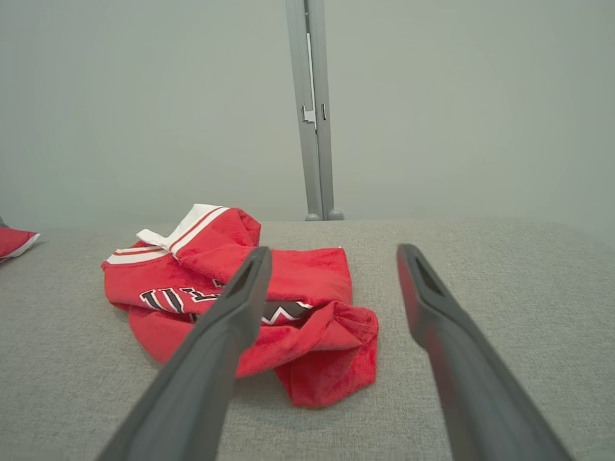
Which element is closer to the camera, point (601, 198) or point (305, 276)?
point (305, 276)

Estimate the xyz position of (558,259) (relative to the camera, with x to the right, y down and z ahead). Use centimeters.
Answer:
(28.6, 3.3, 34.2)

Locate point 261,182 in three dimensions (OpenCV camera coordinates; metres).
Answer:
(-0.106, -0.115, 0.769)

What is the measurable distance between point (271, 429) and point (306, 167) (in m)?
0.60

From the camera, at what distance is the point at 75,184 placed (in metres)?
0.84

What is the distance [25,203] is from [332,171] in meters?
0.86

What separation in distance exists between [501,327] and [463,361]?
243 mm

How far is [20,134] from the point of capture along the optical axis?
80.0cm

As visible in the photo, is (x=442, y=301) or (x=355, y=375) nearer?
(x=442, y=301)

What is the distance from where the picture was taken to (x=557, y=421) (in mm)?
190

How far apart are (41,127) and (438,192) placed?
3.183 ft

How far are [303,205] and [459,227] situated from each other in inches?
16.44

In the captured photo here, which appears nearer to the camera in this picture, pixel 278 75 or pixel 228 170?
pixel 278 75

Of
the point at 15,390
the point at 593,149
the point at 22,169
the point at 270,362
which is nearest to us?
the point at 270,362

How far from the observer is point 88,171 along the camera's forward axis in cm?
82.2

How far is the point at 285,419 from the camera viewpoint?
21.1 centimetres

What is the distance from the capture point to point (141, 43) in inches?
26.04

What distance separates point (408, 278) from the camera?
0.295 ft

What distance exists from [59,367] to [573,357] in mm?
411

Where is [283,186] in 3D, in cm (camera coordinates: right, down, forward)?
(-5.4, -10.5, 76.6)

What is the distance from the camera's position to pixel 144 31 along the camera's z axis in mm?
649

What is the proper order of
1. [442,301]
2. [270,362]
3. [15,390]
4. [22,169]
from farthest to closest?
[22,169]
[15,390]
[270,362]
[442,301]

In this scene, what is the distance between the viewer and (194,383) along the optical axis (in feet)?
0.21
